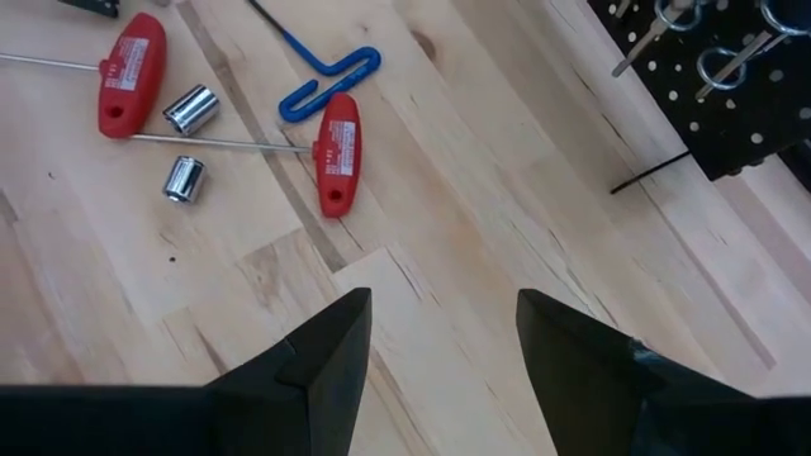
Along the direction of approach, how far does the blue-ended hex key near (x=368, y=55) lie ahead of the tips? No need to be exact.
8 inches more.

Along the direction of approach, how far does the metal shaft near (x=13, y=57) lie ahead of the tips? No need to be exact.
5 inches more.

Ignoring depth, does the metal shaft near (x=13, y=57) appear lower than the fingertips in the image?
No.

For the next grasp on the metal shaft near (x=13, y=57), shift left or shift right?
I'd say left.

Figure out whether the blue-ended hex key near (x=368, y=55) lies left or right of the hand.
Left, that's it.

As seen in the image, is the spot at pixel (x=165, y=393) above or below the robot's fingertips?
The spot at pixel (x=165, y=393) appears below the robot's fingertips in the image.

